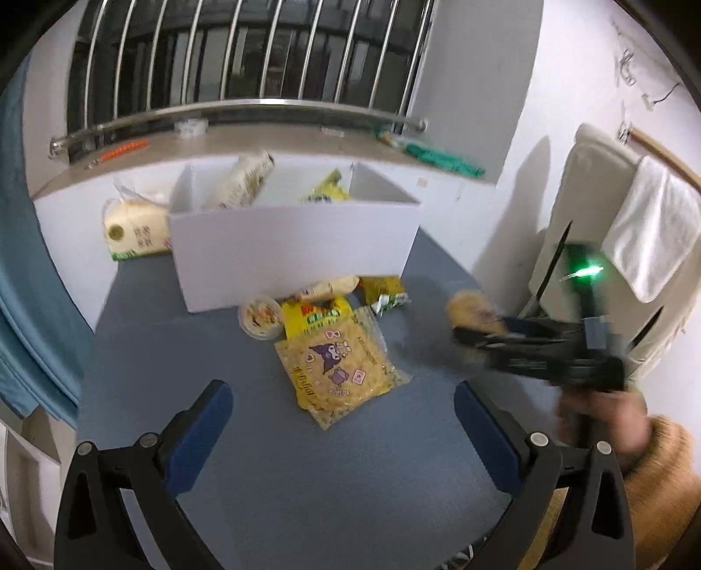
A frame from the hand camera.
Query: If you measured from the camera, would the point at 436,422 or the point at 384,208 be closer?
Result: The point at 436,422.
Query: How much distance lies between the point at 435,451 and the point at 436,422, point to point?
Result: 3.0 centimeters.
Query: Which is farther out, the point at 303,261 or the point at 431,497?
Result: The point at 303,261.
